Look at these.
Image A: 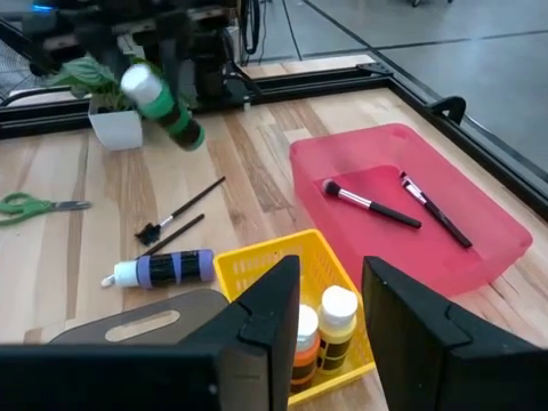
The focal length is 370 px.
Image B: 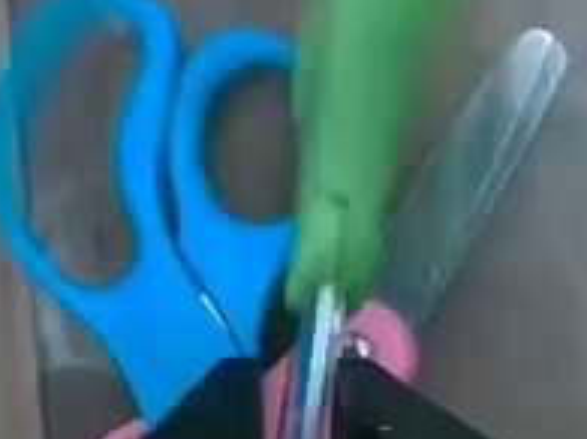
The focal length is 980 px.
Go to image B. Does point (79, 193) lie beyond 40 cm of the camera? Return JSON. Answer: {"value": false}
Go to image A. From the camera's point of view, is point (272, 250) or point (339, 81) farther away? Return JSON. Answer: {"value": "point (339, 81)"}
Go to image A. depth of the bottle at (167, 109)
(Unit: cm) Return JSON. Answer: {"value_cm": 35.6}
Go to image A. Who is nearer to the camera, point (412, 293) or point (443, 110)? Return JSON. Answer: {"value": "point (412, 293)"}
